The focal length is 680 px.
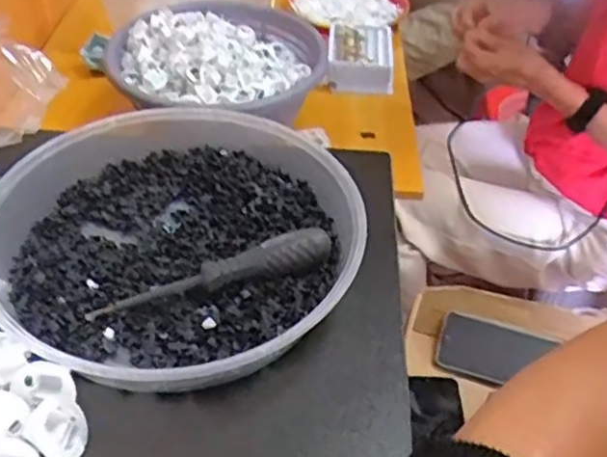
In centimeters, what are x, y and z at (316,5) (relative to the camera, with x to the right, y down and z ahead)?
(2.5, -43.7, 133.0)

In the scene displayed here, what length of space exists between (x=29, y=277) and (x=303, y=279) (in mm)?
163

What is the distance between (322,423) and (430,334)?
59.2 centimetres

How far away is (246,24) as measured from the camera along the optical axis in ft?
3.428

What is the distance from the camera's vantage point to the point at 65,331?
38.5 centimetres

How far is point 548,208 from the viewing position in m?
1.031

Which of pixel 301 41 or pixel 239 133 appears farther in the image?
pixel 301 41

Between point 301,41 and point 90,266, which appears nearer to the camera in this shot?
point 90,266

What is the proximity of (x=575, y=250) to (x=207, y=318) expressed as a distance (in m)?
0.753

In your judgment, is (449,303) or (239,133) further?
(449,303)

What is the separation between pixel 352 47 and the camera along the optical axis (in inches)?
45.07

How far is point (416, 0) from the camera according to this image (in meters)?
2.392

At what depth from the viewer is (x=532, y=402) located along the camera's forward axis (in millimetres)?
266

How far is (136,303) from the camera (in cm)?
40.5

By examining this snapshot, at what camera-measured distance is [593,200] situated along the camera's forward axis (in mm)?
965

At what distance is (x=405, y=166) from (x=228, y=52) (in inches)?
11.12

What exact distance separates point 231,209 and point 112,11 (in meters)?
0.845

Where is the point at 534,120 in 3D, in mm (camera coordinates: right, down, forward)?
(332, -155, 982)

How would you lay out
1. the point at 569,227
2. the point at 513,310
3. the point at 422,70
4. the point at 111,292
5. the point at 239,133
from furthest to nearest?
the point at 422,70, the point at 569,227, the point at 513,310, the point at 239,133, the point at 111,292

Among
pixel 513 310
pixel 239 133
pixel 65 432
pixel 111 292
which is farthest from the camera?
pixel 513 310

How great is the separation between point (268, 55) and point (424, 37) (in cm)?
94.2

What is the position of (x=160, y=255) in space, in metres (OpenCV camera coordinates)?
(-0.092, 0.017, 0.437)

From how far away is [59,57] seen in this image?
1197mm
